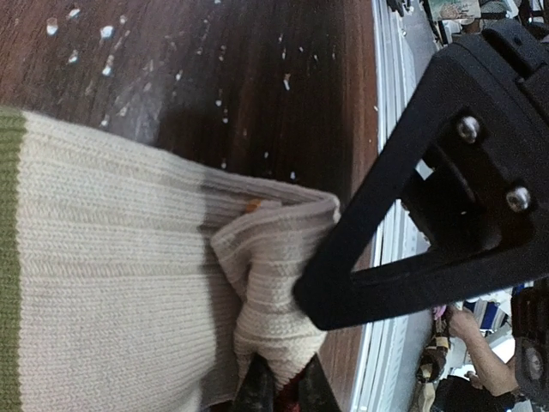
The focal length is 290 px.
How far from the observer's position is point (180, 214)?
0.07 metres

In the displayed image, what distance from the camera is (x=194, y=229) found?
3.09 inches

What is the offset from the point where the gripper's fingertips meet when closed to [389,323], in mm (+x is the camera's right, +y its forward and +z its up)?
(98, 147, -46)

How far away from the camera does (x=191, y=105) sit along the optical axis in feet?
0.26

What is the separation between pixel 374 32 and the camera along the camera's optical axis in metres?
0.21

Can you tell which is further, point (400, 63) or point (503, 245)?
point (400, 63)

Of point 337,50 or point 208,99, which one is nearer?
point 208,99

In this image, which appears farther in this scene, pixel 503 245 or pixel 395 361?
pixel 395 361

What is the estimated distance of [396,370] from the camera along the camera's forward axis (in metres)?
0.28

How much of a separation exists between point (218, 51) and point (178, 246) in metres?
0.06

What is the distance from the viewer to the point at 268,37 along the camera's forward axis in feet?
0.34

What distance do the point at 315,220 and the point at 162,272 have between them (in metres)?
0.04

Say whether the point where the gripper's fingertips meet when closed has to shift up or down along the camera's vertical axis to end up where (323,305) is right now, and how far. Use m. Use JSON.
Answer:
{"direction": "up", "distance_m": 0.029}

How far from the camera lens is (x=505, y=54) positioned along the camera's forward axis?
0.06m

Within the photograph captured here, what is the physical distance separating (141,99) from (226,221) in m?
0.04

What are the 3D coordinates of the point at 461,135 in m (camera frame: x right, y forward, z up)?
(0.046, 0.062, 0.020)

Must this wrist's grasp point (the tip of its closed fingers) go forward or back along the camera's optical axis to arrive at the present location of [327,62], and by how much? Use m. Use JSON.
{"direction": "forward", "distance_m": 0.049}

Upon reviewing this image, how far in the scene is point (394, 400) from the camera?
0.968 feet

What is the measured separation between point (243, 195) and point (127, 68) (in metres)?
0.05

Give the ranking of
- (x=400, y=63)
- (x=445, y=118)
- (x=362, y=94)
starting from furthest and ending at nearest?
(x=400, y=63), (x=362, y=94), (x=445, y=118)

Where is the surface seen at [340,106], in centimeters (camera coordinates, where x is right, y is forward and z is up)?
(3.3, 15.4, 6.1)

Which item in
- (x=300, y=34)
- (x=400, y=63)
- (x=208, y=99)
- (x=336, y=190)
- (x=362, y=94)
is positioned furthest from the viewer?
(x=400, y=63)

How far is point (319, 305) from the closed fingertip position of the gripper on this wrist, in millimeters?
36

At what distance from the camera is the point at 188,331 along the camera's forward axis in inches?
2.90

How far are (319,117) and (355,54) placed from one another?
0.264 ft

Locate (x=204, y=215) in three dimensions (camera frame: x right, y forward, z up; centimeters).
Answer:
(-2.2, 8.1, 0.0)
